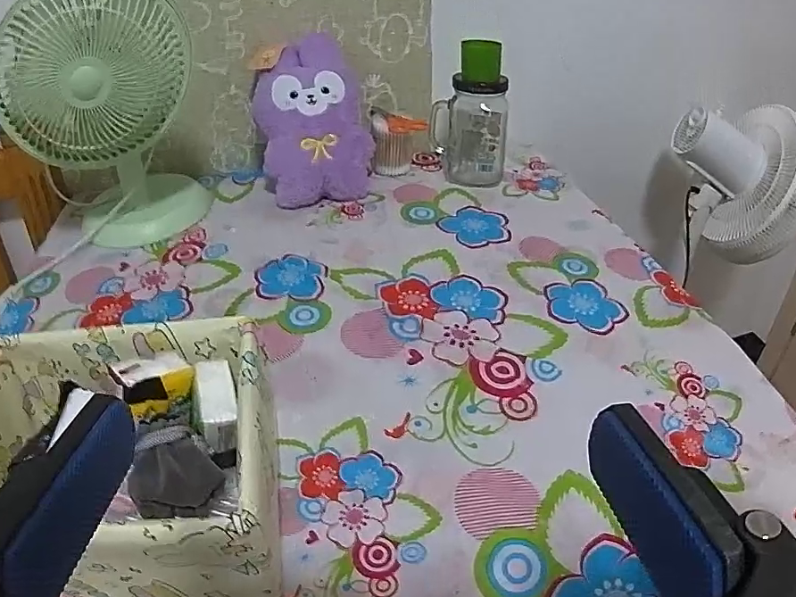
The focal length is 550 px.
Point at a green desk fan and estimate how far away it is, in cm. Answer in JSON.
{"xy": [87, 68], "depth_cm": 46.5}
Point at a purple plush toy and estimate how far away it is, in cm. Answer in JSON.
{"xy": [305, 100], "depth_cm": 66.7}
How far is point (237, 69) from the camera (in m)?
0.726
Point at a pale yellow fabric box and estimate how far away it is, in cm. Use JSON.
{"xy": [186, 559], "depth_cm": 21.7}
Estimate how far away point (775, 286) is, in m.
1.203
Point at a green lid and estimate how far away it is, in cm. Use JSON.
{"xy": [478, 52], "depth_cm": 63.9}
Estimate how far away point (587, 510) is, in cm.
30.7
